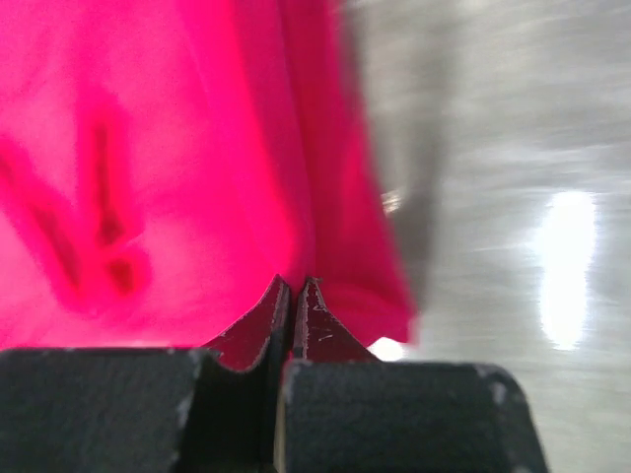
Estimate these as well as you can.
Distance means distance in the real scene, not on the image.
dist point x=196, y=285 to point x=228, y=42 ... 4.7 inches
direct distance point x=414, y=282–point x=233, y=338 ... 4.1 inches
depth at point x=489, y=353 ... 6.4 inches
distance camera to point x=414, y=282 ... 6.7 inches
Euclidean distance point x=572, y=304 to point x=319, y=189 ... 4.3 inches
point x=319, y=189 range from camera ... 6.5 inches
